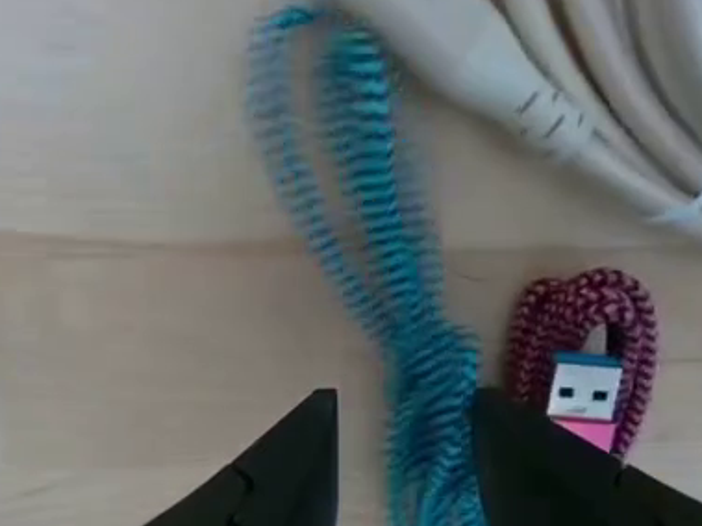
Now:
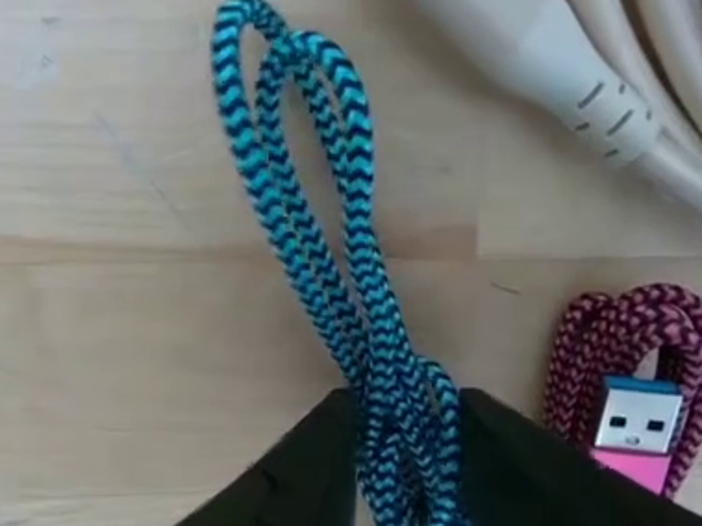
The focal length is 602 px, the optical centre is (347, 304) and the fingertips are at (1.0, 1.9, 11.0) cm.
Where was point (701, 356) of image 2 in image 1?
[637, 333]
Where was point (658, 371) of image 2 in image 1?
[608, 348]
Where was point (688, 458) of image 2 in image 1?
[633, 426]
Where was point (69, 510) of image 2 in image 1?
[90, 479]
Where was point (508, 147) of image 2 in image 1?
[463, 150]
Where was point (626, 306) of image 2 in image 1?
[573, 289]
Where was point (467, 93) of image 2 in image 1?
[425, 103]
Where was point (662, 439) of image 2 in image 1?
[606, 408]
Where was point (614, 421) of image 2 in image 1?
[562, 392]
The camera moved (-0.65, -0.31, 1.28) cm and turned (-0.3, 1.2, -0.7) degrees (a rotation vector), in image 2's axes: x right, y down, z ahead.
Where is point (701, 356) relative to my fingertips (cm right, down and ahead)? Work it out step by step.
Match in image 1: (637, 333)
Lens distortion: small
Without the rotation = (637, 333) rotated by (0.3, -1.2, 0.7) degrees = (621, 333)
Shift in x = 621 - 701 = -80 px
Pixels from centre = 621 - 347 = 274 px
Depth = (focal length * move right - pixels from centre * move ahead) / shift = (602 * (-0.65) - 274 * 1.28) / (-80) = (-391.3 - 350.72) / (-80) = -742.02 / (-80) = 9.3 cm
Right of the camera = (x - centre x) * depth / focal length = (701 - 347) * 9.3 / 602 = 5.5 cm
Down from the camera = (y - centre y) * depth / focal length = (356 - 304) * 9.3 / 602 = 0.8 cm
Offset = (right, down, depth) - fingertips = (5.5, 0.8, 9.3) - (1.0, 1.9, 11.0) = (4.5, -1.1, -1.7) cm
Between the fingers? maybe
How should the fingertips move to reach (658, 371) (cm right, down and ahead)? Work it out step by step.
Match in image 1: (608, 348)
Lens distortion: small
Without the rotation = (608, 348) rotated by (0.3, -1.2, 0.7) degrees = (593, 348)
Shift in x = 593 - 658 = -65 px
Pixels from centre = 593 - 347 = 246 px
Depth = (focal length * move right - pixels from centre * move ahead) / shift = (602 * (-0.65) - 246 * 1.28) / (-65) = (-391.3 - 314.88) / (-65) = -706.18 / (-65) = 10.9 cm
Right of the camera = (x - centre x) * depth / focal length = (658 - 347) * 10.9 / 602 = 5.6 cm
Down from the camera = (y - centre y) * depth / focal length = (371 - 304) * 10.9 / 602 = 1.2 cm
Offset = (right, down, depth) - fingertips = (5.6, 1.2, 10.9) - (1.0, 1.9, 11.0) = (4.6, -0.7, -0.1) cm
Between the fingers? maybe
